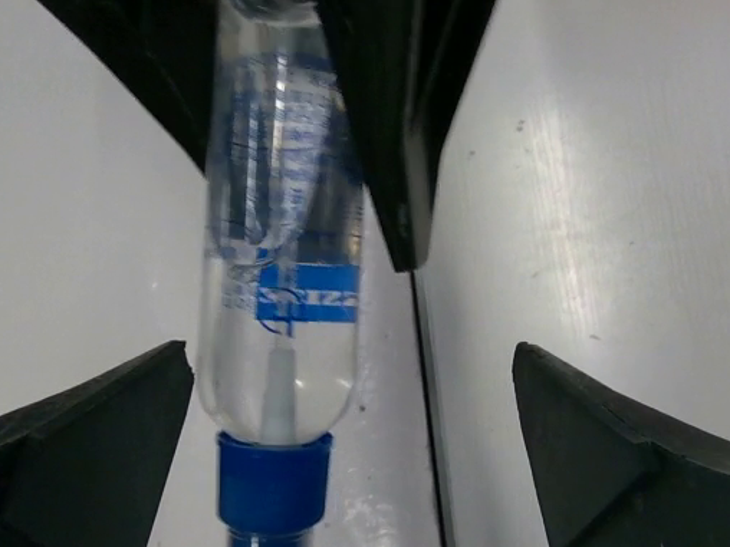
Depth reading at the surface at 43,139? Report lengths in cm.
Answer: 55.7
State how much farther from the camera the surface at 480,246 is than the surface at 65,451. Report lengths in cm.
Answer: 32.3
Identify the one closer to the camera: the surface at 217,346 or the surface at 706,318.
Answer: surface at 217,346
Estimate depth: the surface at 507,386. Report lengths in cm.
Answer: 38.7
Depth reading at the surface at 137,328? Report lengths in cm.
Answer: 48.4
